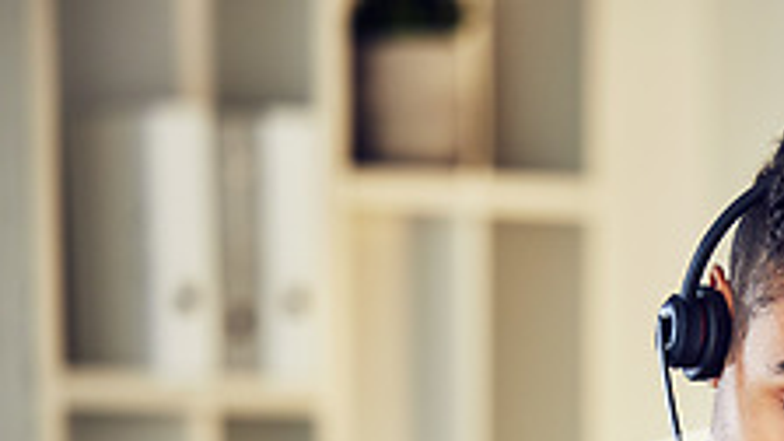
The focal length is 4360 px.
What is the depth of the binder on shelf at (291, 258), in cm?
532.2
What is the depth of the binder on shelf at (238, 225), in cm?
531.2
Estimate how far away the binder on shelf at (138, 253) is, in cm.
518.8
